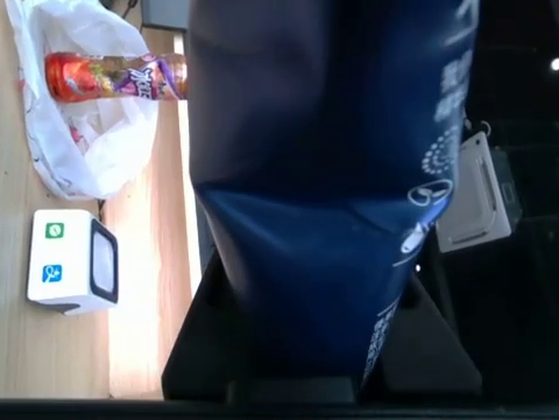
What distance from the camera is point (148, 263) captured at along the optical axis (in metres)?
0.764

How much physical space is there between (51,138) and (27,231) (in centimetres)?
11.1

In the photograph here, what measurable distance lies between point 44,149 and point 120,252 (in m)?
0.363

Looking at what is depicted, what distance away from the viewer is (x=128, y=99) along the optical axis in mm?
640

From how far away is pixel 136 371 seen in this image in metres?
0.701

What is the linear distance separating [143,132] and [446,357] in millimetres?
669

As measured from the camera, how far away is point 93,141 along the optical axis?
0.621m

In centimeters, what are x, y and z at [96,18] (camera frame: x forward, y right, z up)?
(53.1, -26.1, 27.3)

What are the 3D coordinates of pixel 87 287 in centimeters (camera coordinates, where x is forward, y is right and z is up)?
(39.8, -20.3, -8.2)

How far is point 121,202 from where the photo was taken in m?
0.784

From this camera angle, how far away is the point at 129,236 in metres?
0.771

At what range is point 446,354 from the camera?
2.85 inches

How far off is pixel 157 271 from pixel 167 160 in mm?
224

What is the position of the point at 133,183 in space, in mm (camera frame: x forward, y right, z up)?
(802, -311, 55)

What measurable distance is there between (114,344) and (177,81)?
1.637 feet

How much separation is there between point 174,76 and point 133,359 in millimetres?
517

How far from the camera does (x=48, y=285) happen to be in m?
0.387

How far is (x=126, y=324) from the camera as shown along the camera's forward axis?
72.2cm
